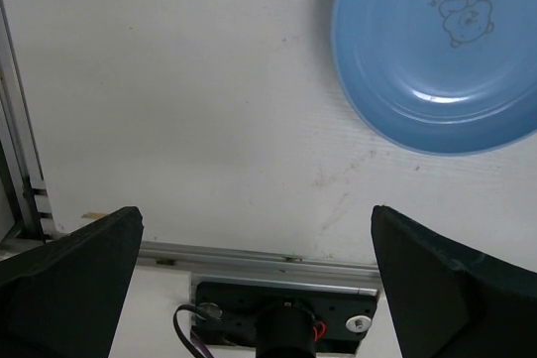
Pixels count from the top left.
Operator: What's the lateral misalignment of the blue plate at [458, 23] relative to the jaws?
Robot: Right 13.9 cm.
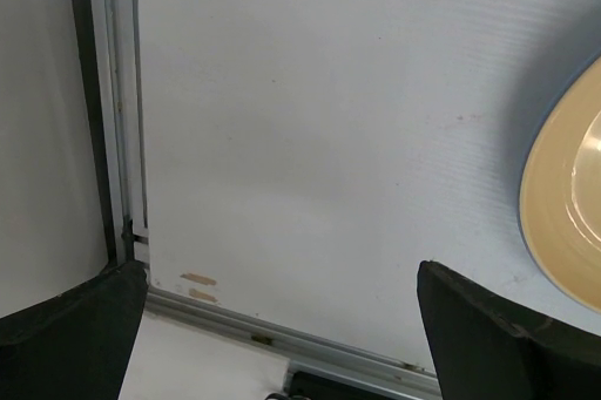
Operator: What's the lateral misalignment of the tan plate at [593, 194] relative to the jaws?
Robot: Right 17.2 cm.
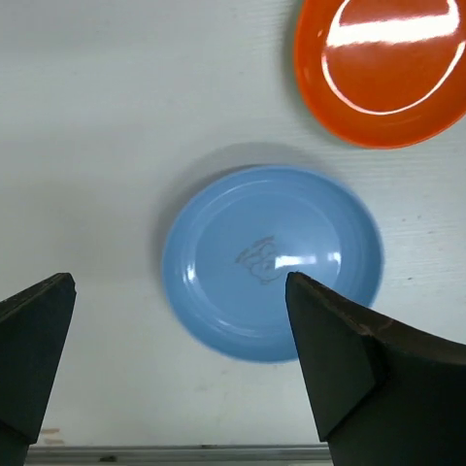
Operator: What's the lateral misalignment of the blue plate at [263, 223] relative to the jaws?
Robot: Right 7.2 cm.
